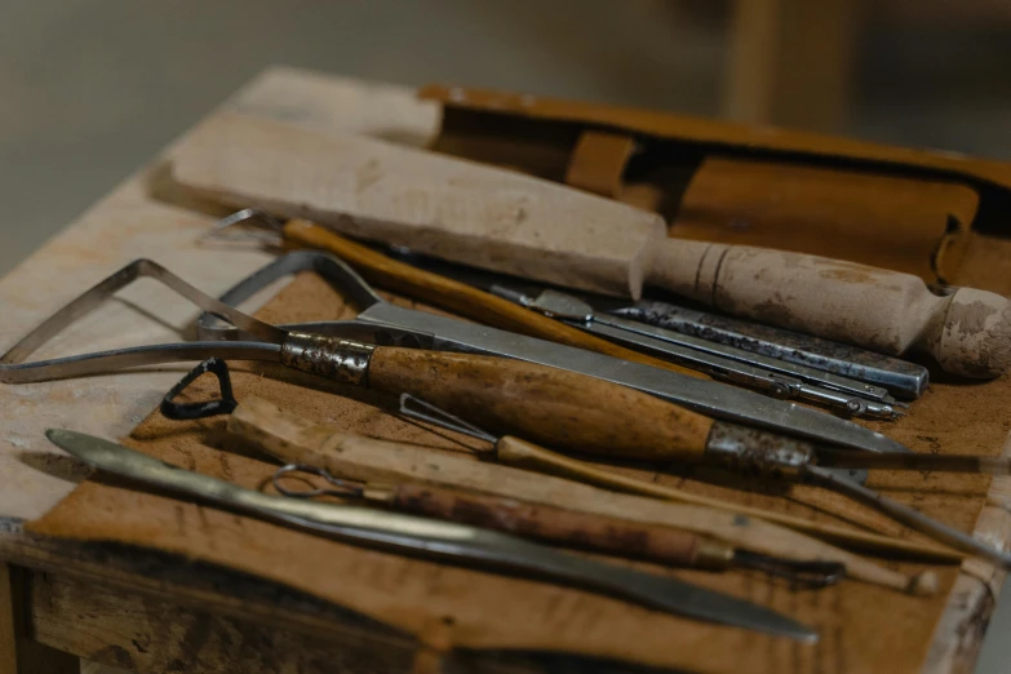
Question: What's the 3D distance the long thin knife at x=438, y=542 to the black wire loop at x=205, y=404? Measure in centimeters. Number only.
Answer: 8.2

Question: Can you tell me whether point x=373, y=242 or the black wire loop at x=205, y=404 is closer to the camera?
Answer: black wire loop at x=205, y=404

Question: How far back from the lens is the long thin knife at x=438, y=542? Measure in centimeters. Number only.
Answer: 41.7

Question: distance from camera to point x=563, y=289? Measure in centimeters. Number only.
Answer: 52.9

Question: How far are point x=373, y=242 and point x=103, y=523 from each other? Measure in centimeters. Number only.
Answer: 15.4

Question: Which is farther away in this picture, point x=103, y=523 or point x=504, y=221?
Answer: point x=504, y=221

